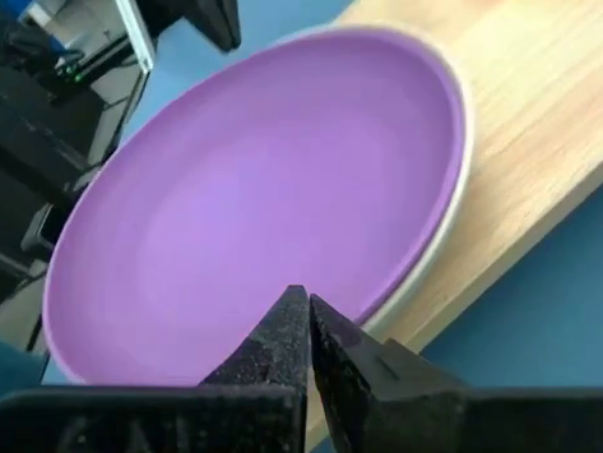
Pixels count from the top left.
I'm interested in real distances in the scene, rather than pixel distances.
Operator: Give me the direct distance from the point at column 172, row 197 to the point at column 126, row 189. Reply in plain English.
Robot: Roughly 2.8 centimeters in a straight line.
Operator: Which is nearer in depth, the point at column 130, row 255 or the point at column 399, row 165? Reply in plain English.
Robot: The point at column 399, row 165.
Operator: What's the depth to the point at column 1, row 92? Reply in plain English.
Robot: I'd estimate 232.0 centimeters.
Operator: How far off is the point at column 511, row 167 from whoever took this picture? Reply in plain English.
Robot: 16.7 centimeters or so.
Operator: Measure how far the point at column 511, row 167 and the point at column 1, row 92 are from each other. Reply in plain English.
Robot: Close to 298.0 centimeters.
Operator: Taking depth into account, what's the distance between the point at column 399, row 165 and the point at column 130, row 255? Reply in plain English.
Robot: Approximately 14.4 centimeters.
Operator: From where this photo was taken, how far away is the point at column 126, row 189? Reply in plain English.
Robot: Roughly 23.5 centimeters from the viewpoint.
Operator: Which object has the greater depth, the point at column 172, row 197 or the point at column 553, row 170? Reply in plain English.
Robot: It's the point at column 172, row 197.
